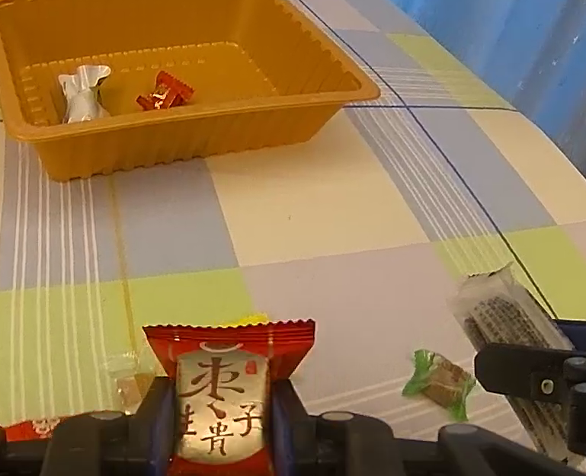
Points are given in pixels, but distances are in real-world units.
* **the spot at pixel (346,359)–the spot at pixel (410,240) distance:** 12.3 centimetres
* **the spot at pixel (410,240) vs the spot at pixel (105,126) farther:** The spot at pixel (410,240)
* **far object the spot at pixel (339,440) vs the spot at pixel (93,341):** The spot at pixel (93,341)
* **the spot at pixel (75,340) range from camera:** 28.4 centimetres
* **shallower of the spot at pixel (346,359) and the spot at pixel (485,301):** The spot at pixel (485,301)
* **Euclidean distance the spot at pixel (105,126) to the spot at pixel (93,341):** 12.6 centimetres
